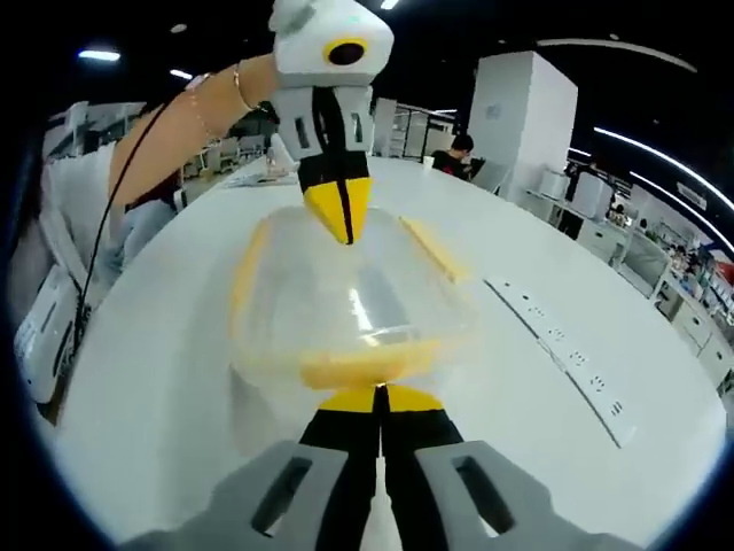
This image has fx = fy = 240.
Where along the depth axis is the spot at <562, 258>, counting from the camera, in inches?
roughly 18.4 inches
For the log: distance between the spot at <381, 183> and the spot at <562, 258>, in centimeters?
roughly 62.5 centimeters
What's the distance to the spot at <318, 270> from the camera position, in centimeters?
roughly 28.6 centimeters
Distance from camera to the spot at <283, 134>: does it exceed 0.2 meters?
no
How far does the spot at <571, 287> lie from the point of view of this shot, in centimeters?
roughly 34.9 centimeters
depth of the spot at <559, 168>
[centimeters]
roughly 246.3 centimeters
